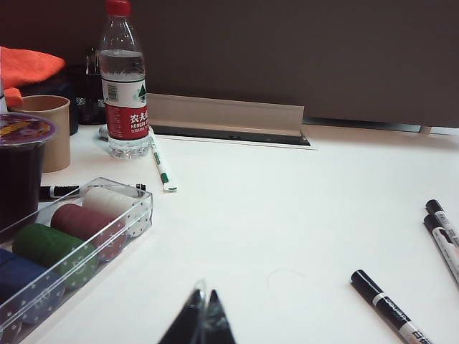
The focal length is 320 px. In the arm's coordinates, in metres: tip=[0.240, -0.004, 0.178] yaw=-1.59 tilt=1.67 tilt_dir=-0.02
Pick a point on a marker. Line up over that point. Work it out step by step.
Marker: at (390, 309)
Where the gripper would land: below the image
Offset right in the image ≈ 0.153 m
Offset up in the image ≈ 0.146 m
Image right, in the arm's axes = (cos(yaw), sin(yaw)) = (cos(-1.59), sin(-1.59)) = (-0.019, -1.000)
Image up, in the arm's axes = (-sin(yaw), cos(yaw)) = (1.000, -0.019)
Move = offset right · image right + offset up · image up = 0.153 · (-0.019, -1.000) + 0.146 · (1.000, -0.019) = (0.143, -0.156) m
Goal = tip + move = (0.240, -0.004) + (0.143, -0.156) = (0.383, -0.160) m
Length of the move = √(0.143² + (-0.156)²) = 0.212 m
Lined up before moving (within 0.02 m)? 0.212 ≥ 0.02, so no
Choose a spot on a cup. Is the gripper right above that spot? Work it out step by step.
Cup: at (47, 129)
Where the gripper would land: below the image
Offset right in the image ≈ -0.176 m
Offset up in the image ≈ 0.239 m
Image right, in the arm's axes = (cos(yaw), sin(yaw)) = (cos(-1.59), sin(-1.59)) = (-0.019, -1.000)
Image up, in the arm's axes = (-sin(yaw), cos(yaw)) = (1.000, -0.019)
Move = offset right · image right + offset up · image up = -0.176 · (-0.019, -1.000) + 0.239 · (1.000, -0.019) = (0.242, 0.171) m
Goal = tip + move = (0.240, -0.004) + (0.242, 0.171) = (0.482, 0.167) m
Length of the move = √(0.242² + 0.171²) = 0.296 m
Lined up (within 0.02 m)? 0.296 ≥ 0.02, so no
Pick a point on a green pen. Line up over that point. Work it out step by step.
Green pen: at (161, 161)
Where the gripper would land: below the image
Offset right in the image ≈ -0.106 m
Offset up in the image ≈ 0.416 m
Image right, in the arm's axes = (cos(yaw), sin(yaw)) = (cos(-1.59), sin(-1.59)) = (-0.019, -1.000)
Image up, in the arm's axes = (-sin(yaw), cos(yaw)) = (1.000, -0.019)
Move = offset right · image right + offset up · image up = -0.106 · (-0.019, -1.000) + 0.416 · (1.000, -0.019) = (0.418, 0.098) m
Goal = tip + move = (0.240, -0.004) + (0.418, 0.098) = (0.658, 0.094) m
Length of the move = √(0.418² + 0.098²) = 0.429 m
Lined up before moving (within 0.02 m)? 0.429 ≥ 0.02, so no
